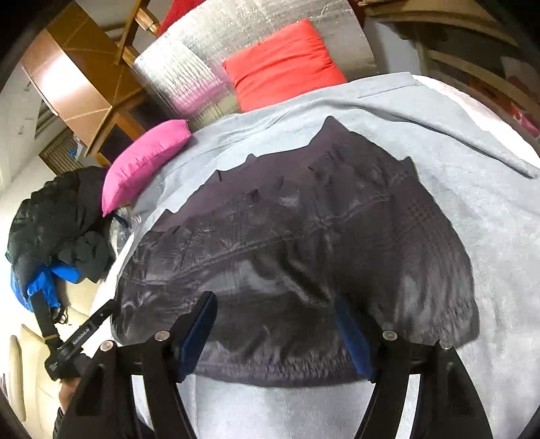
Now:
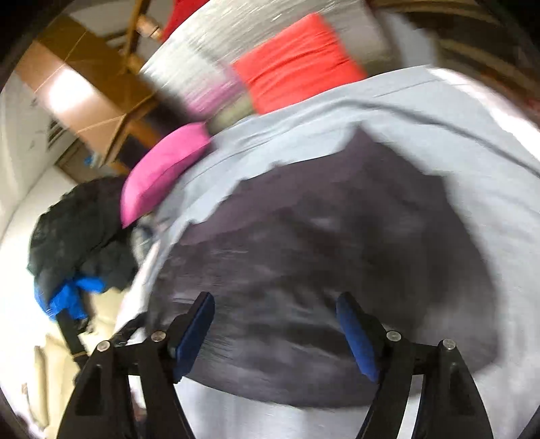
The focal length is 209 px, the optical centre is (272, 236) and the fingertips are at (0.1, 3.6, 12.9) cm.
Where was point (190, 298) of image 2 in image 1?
[162, 279]
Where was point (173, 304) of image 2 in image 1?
[145, 286]
